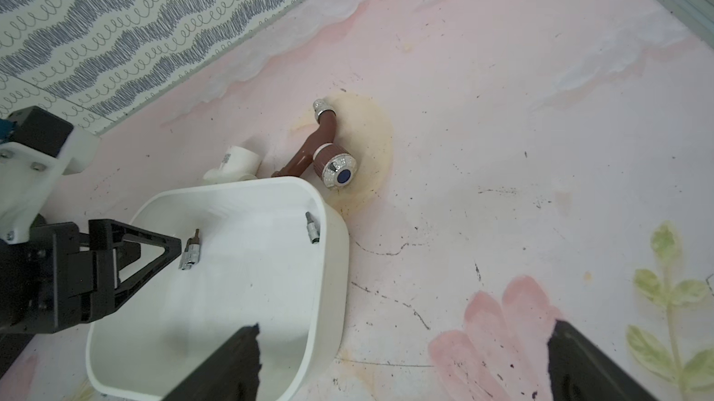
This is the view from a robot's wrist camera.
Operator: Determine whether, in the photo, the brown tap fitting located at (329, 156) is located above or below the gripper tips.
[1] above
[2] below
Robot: [1] above
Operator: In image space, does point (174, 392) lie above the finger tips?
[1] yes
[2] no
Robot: [2] no
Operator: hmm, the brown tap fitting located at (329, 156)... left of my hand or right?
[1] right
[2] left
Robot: [2] left
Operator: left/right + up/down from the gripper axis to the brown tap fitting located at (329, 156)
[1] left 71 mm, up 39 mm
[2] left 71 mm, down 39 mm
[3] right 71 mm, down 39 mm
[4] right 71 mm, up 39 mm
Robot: [2] left 71 mm, down 39 mm
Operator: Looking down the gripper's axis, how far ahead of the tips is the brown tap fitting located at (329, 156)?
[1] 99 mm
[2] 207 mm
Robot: [2] 207 mm
